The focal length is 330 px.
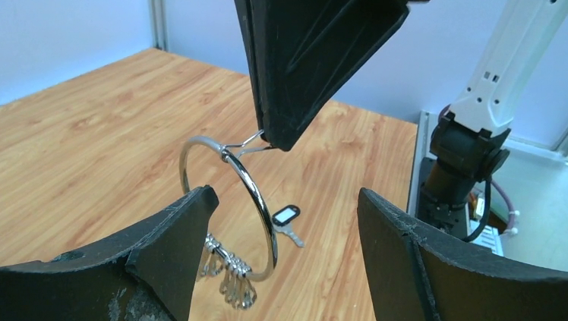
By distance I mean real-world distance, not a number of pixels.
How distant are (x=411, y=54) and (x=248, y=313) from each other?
0.620 m

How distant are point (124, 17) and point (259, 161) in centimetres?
54.9

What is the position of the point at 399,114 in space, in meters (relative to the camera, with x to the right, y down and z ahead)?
(0.280, -0.110, 0.789)

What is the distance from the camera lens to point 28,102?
0.595 m

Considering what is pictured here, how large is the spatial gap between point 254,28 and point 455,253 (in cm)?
10.2

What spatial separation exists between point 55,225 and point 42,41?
16.97 inches

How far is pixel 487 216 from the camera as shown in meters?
0.486

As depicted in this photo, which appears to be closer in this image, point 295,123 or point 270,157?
point 295,123

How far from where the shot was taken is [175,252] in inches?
4.10

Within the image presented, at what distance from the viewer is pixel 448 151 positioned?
0.436m

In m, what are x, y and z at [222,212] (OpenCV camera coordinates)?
(-0.083, 0.071, 0.444)

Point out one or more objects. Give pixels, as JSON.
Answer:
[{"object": "keyring", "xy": [261, 202]}]

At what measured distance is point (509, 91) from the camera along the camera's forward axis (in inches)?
14.40

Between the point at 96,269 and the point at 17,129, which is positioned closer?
the point at 96,269

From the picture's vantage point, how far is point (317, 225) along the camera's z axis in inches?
17.59

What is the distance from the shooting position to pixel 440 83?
718 mm

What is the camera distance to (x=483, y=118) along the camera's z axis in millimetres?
394

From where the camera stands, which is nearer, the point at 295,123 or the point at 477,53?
the point at 295,123
